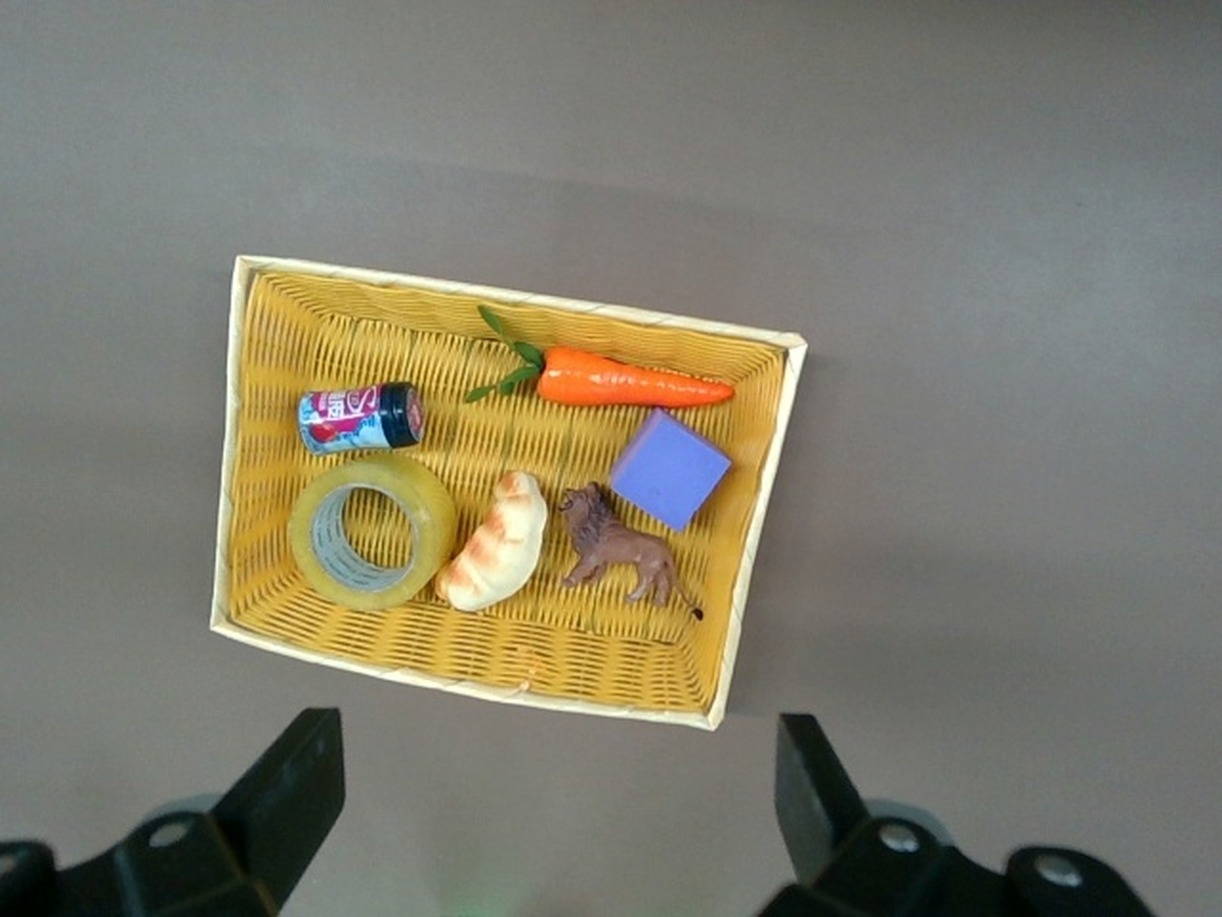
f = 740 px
Real-world size check: the tape or the yellow basket at pixel [312, 325], which is smaller? Answer: The tape.
Which way in the image, up or down, should the robot move the yellow basket at pixel [312, 325] to put it at the tape? Answer: Down.
